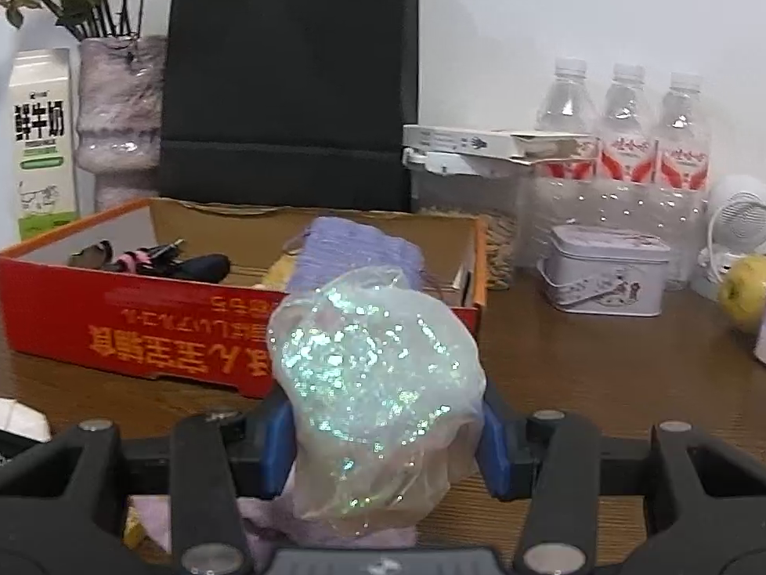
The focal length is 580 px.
To place the red cardboard box seen at (147, 327) at the crinkled iridescent plastic bag seen at (377, 370), which direction across the image would it travel, left or right? -> right
Could you work out how the black paper bag seen at (290, 90) must move to reach the red cardboard box seen at (147, 327), in terms of the camera's left/right, up/down and forward/back? -> left by 5.3 cm, down by 19.5 cm and back by 20.0 cm
Does the crinkled iridescent plastic bag seen at (377, 370) measure over 3 cm across? (Y/N) -> Y
To reach the black paper bag seen at (290, 90) in this image, which way should the crinkled iridescent plastic bag seen at (377, 370) go vertically? -> up
Thinking about the crinkled iridescent plastic bag seen at (377, 370), would the black paper bag seen at (290, 90) need to go farther away from the camera or closer to the camera to end up in the same spot? -> closer
